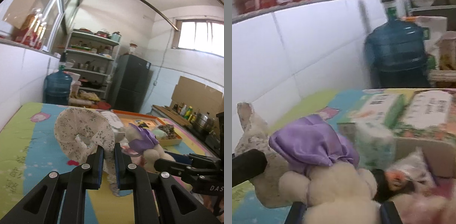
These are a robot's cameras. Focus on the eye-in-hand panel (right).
1. Work out how far the cream plush toy seen at column 343, row 222 is from the purple bow seen at column 309, row 143.
Roughly 51 mm.
2. open gripper how much for the purple bow seen at column 309, row 143?
Roughly 44 mm.
3. What's the depth to the purple bow seen at column 309, row 143?
Roughly 132 mm.
4. Say which is nearer to the lens: the cream plush toy seen at column 343, row 222 or the pink plush seen at column 426, row 207.
The cream plush toy.
